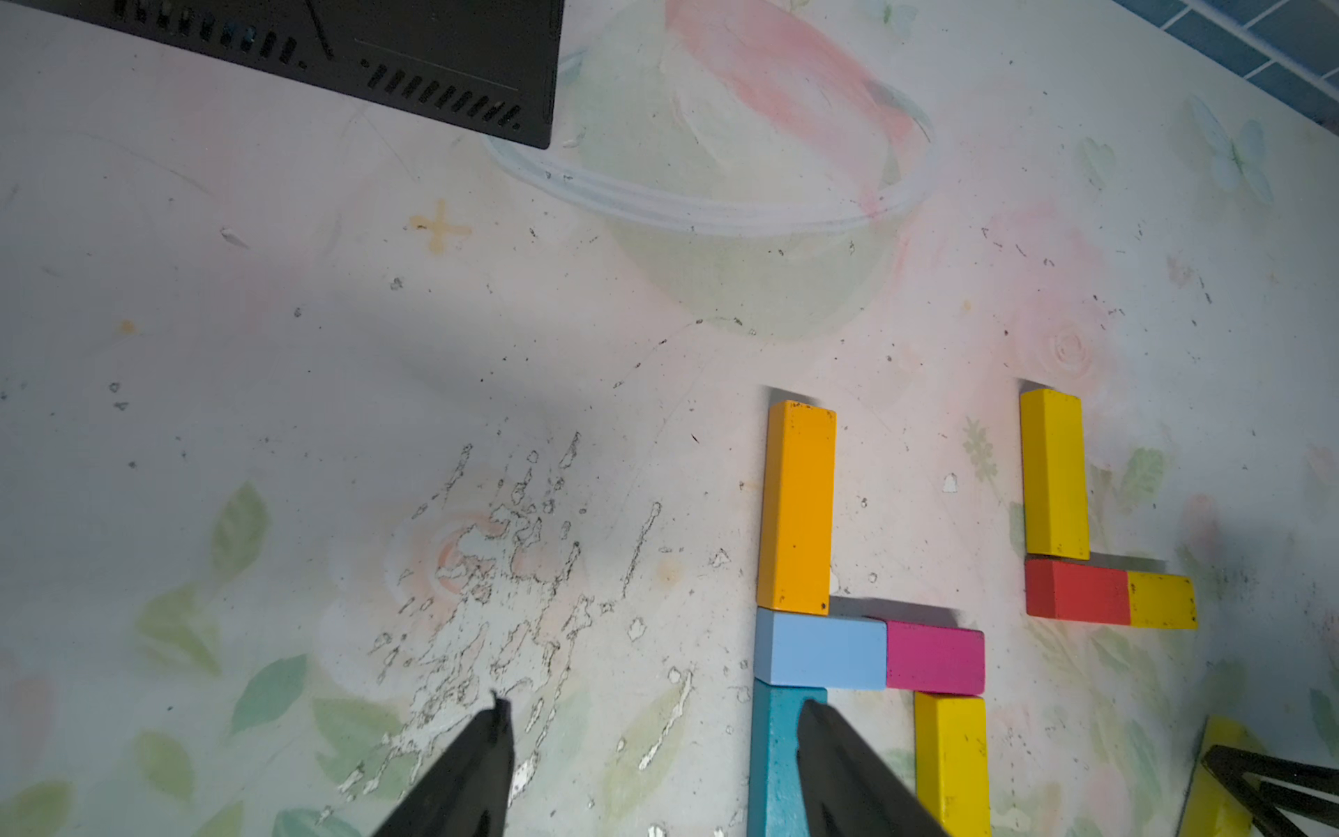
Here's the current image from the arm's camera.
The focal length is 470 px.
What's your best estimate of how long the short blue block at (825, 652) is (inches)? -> Looks like 2.5 in.
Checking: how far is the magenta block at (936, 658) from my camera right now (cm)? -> Around 22.4 cm.
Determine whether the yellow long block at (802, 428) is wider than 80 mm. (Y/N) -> N
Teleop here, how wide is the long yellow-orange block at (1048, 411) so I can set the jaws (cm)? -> I'd say 3.4 cm.
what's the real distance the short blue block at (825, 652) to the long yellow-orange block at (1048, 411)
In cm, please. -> Close to 19.4 cm.
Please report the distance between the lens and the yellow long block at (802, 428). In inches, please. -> The depth is 8.6 in.
